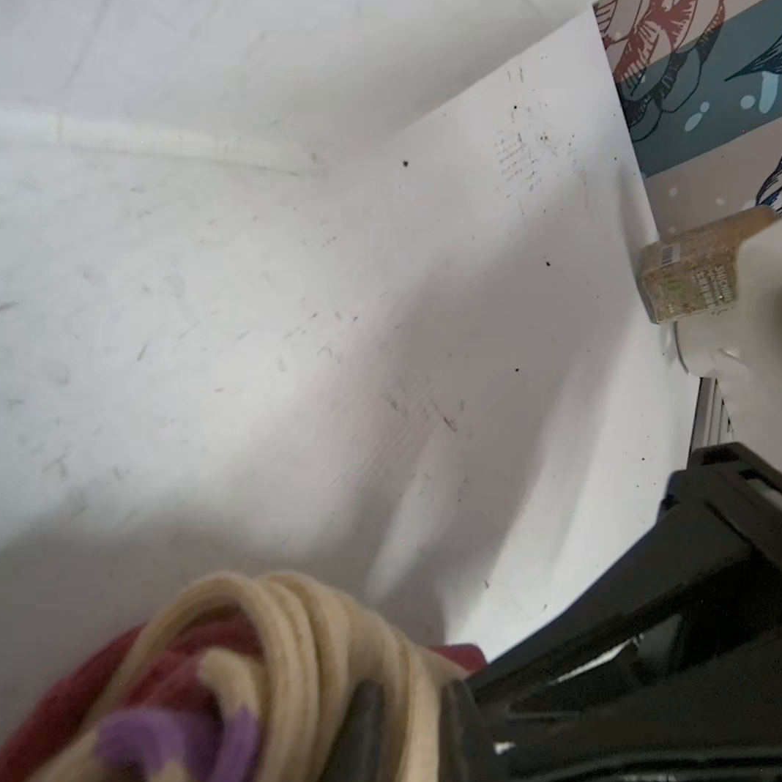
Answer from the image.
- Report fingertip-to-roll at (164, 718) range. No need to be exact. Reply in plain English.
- About 4 cm from the roll at (164, 718).
